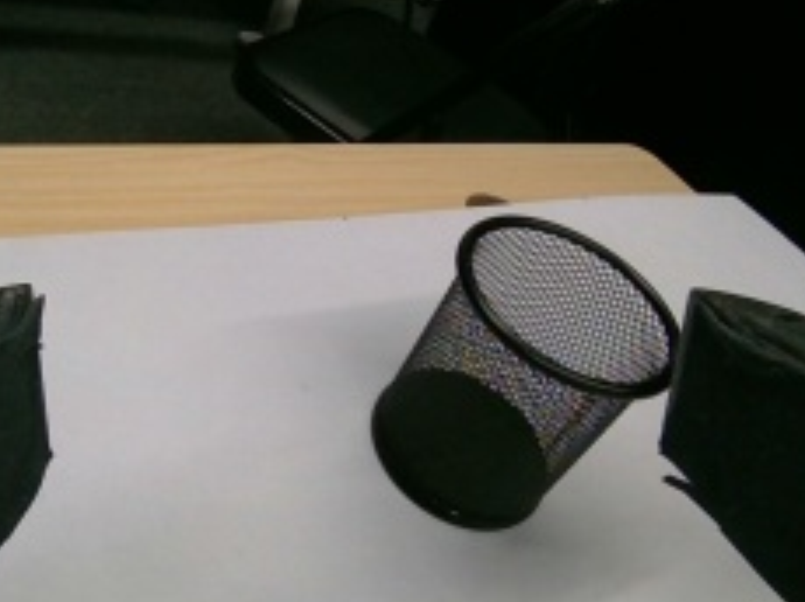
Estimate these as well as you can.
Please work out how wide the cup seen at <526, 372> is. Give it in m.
0.07
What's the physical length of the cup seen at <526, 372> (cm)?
13
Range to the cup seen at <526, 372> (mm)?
256
